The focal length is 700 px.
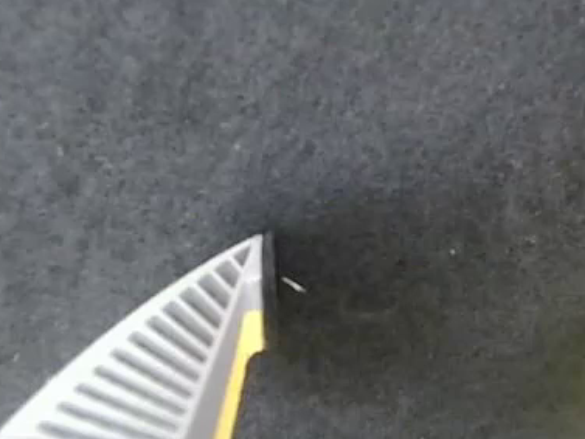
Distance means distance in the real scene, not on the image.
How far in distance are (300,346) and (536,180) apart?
49mm

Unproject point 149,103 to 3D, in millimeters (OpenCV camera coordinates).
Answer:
(-21, -17, 105)

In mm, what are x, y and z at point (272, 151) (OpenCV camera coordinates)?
(-3, -11, 109)

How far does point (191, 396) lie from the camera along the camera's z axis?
0.303 ft

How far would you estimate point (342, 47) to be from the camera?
10.2cm

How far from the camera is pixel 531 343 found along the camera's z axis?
0.126 meters

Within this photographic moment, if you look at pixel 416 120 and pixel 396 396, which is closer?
pixel 416 120

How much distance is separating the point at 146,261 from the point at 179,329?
1.8 cm

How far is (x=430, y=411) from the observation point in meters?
0.132

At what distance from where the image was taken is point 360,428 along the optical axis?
13.3cm

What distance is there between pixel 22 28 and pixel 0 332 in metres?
0.051

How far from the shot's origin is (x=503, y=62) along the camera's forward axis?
0.341 feet

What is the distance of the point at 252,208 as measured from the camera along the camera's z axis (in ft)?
0.370

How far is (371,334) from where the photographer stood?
12.4 centimetres

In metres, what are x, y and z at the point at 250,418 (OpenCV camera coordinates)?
(-0.007, 0.035, 0.131)

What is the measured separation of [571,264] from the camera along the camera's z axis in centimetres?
12.0

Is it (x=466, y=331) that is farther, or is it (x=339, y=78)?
(x=466, y=331)

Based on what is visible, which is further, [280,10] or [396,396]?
[396,396]

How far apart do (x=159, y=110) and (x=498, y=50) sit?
0.052 meters

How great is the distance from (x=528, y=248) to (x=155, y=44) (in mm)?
69

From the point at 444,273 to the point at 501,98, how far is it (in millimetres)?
31
